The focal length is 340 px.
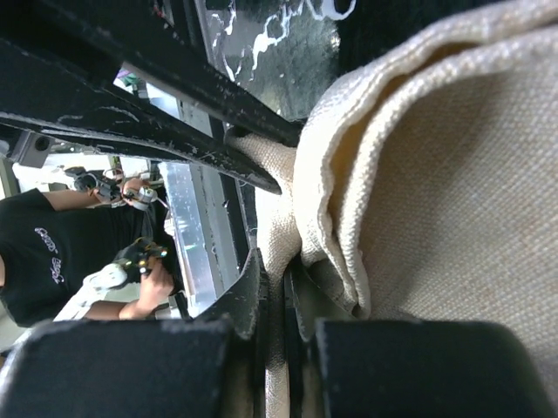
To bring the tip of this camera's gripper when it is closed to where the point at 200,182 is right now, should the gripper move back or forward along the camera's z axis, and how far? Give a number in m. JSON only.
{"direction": "forward", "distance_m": 0.173}

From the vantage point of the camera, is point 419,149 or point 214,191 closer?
point 419,149

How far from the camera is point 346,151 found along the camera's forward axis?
8.0 cm

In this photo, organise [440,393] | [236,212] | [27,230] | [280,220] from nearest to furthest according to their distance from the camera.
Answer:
[440,393], [280,220], [236,212], [27,230]

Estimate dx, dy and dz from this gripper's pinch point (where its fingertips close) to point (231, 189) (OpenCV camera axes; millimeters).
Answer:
(-36, -37, 106)

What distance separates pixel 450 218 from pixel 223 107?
0.202 feet

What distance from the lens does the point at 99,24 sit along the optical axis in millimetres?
68

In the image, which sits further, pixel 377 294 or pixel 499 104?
pixel 377 294

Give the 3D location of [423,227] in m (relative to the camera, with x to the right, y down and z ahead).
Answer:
(0.036, 0.004, 0.086)

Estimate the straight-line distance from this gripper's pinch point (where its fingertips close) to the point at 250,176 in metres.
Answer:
0.051

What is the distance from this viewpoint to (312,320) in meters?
0.074

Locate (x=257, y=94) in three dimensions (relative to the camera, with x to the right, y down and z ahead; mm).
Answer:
(-11, -54, 156)

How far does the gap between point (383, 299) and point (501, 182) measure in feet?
0.163

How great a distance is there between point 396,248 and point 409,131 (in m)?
0.033

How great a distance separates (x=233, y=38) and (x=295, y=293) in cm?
13.7

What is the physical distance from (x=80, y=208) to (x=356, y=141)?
90.7 cm

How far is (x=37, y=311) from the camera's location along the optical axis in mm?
725

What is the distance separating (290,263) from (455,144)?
67 millimetres

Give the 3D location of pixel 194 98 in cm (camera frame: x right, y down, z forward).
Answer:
(-2.2, -2.8, 8.4)

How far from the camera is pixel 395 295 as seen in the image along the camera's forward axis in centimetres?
10.0

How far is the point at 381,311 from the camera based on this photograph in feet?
0.338

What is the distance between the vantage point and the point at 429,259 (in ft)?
0.288

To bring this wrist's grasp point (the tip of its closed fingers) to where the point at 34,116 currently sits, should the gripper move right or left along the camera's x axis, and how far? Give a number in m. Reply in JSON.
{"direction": "left", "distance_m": 0.052}

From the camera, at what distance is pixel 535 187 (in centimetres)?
6.2

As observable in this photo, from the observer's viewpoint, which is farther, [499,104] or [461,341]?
[499,104]

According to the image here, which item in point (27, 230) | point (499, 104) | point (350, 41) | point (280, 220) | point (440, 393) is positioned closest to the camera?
point (440, 393)

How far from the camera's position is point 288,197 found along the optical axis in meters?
0.113
